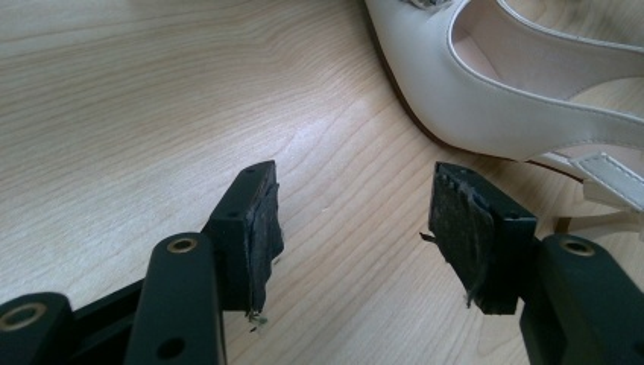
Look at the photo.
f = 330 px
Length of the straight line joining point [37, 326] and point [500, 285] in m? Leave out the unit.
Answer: 0.088
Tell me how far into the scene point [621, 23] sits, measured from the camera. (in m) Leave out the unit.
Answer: 0.337
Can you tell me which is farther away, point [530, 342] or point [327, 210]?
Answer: point [327, 210]
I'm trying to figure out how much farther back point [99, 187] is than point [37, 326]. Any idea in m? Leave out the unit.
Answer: 0.064
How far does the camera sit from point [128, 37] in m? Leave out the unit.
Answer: 0.137
